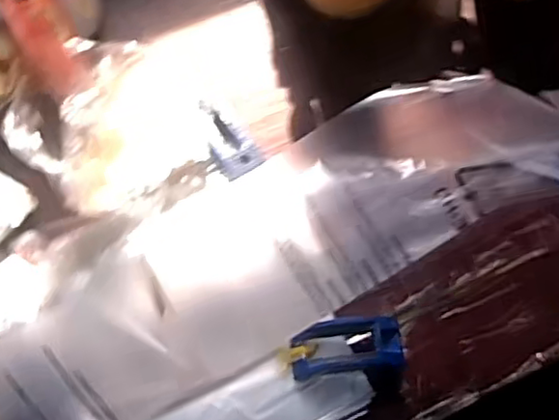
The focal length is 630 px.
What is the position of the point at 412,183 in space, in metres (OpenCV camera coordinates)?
(0.117, -0.022, 0.571)

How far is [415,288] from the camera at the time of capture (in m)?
0.77

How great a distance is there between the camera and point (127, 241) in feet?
2.50

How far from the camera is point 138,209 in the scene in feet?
2.43

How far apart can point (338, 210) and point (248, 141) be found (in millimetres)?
265

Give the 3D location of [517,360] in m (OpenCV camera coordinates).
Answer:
(0.282, 0.179, 0.748)

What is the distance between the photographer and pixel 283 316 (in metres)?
0.72

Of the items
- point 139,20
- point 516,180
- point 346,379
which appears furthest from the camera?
point 139,20

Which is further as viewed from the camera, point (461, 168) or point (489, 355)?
point (489, 355)

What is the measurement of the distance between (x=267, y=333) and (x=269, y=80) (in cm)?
34.6

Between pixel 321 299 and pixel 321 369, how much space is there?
18.8 centimetres

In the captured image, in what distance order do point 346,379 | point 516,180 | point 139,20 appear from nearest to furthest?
point 516,180, point 346,379, point 139,20

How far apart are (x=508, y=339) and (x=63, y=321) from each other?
1.735 feet

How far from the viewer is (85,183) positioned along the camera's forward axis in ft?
2.38

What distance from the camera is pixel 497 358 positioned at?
0.75 m

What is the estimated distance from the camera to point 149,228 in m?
0.77

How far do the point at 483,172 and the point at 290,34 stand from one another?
41.6 cm

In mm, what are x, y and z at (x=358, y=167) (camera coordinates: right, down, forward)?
(71, -37, 580)

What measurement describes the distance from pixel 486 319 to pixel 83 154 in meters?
0.51

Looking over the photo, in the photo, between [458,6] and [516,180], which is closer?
[516,180]

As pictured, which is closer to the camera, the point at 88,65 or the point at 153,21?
the point at 88,65

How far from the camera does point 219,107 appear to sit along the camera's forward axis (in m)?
0.84

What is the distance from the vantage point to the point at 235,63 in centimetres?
87.8
